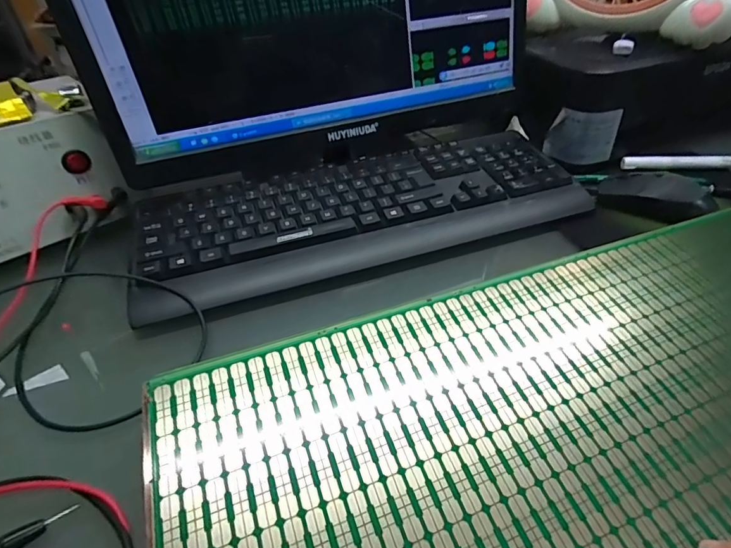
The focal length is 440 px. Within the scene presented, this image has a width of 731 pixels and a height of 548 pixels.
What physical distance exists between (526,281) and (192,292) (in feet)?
0.947

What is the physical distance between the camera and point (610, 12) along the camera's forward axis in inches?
19.13

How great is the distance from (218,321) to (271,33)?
0.694 m

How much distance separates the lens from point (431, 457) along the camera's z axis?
11.51 inches

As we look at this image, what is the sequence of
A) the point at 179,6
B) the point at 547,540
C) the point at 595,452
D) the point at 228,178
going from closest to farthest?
the point at 547,540, the point at 595,452, the point at 228,178, the point at 179,6

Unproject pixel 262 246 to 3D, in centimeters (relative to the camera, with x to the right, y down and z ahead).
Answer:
(-8.7, -2.4, 38.9)

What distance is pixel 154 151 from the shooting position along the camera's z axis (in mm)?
421

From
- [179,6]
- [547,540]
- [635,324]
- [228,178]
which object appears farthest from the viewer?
[179,6]

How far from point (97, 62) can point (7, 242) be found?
0.189m

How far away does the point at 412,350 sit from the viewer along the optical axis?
0.351 m

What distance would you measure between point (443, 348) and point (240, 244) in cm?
19.6

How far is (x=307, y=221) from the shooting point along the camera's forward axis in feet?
1.360

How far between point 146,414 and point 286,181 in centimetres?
27.0

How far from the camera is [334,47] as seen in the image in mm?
892

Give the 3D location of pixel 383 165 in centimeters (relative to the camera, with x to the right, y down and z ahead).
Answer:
(2.0, -11.8, 47.9)

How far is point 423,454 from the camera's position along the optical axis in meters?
0.294

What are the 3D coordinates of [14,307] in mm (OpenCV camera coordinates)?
(-281, 27, 380)

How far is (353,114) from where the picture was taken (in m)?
0.466

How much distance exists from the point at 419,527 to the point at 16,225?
43.5 cm

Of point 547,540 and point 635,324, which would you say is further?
point 635,324

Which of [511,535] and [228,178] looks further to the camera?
[228,178]

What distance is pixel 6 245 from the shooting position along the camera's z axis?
0.435 meters

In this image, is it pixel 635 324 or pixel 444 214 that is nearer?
pixel 635 324
